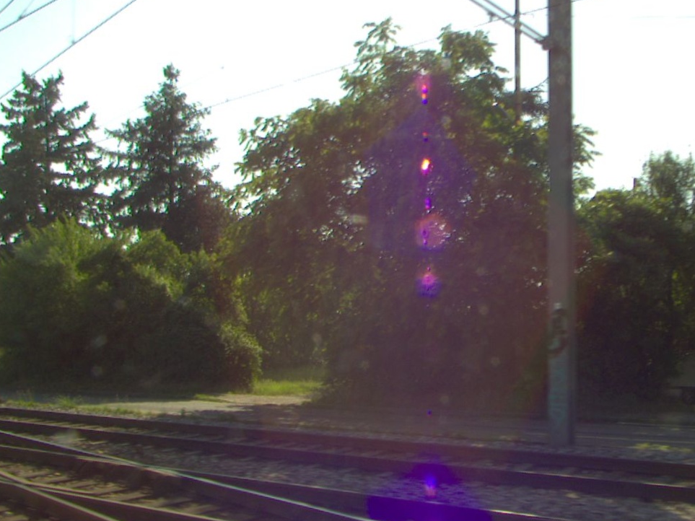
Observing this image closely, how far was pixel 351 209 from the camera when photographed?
19.1 meters

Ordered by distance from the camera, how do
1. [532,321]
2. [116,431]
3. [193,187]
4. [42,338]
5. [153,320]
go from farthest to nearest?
1. [193,187]
2. [42,338]
3. [153,320]
4. [532,321]
5. [116,431]

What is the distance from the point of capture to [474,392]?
19107 mm

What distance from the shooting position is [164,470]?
8750mm

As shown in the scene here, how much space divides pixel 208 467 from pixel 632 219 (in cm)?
1341

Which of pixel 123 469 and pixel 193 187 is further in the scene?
pixel 193 187

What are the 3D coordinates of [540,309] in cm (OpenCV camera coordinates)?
(510, 124, 1823)

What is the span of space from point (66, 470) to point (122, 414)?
26.0 ft

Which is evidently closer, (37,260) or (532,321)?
(532,321)

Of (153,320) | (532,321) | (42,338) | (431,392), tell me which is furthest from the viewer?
(42,338)

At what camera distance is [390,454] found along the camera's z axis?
35.7ft

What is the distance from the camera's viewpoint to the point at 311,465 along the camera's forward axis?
9868mm

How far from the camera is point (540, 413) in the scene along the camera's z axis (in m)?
16.8

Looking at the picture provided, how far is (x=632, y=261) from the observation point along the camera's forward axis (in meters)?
17.1

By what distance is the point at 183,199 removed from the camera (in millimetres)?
52025

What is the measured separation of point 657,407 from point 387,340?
7.59 meters

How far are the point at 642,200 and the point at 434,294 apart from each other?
22.1 feet

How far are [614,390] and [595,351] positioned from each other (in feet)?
6.59

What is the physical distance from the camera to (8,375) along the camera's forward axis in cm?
3585

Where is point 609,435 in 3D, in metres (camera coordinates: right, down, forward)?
(5.05, 3.23, 13.00)

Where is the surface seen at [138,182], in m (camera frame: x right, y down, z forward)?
(-14.36, -5.11, 52.01)

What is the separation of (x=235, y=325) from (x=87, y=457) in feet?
69.6

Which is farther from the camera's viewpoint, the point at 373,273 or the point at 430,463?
the point at 373,273
